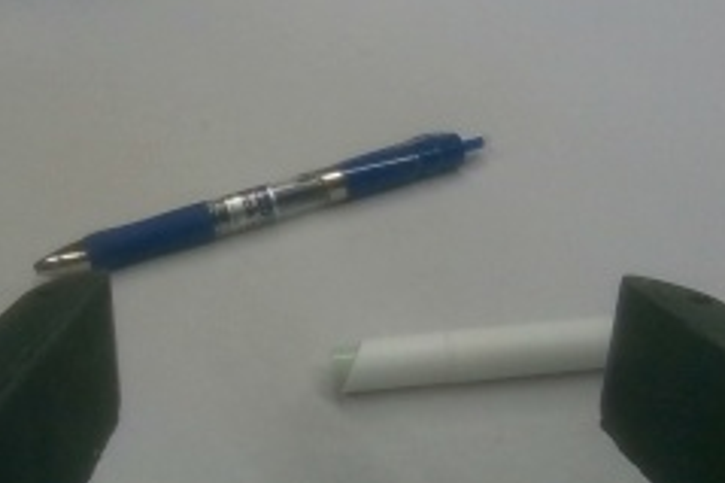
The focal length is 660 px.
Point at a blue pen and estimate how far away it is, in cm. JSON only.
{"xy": [426, 156], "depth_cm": 21.8}
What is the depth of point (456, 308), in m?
0.184
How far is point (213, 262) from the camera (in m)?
0.202
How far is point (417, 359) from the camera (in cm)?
16.4
